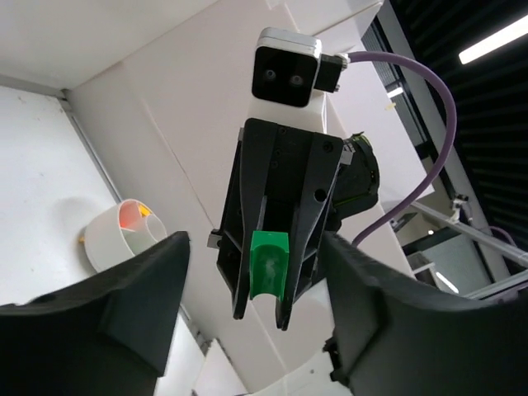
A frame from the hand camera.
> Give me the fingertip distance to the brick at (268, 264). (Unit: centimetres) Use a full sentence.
From the fingertips, the distance to the brick at (268, 264) comes to 1.4 cm.
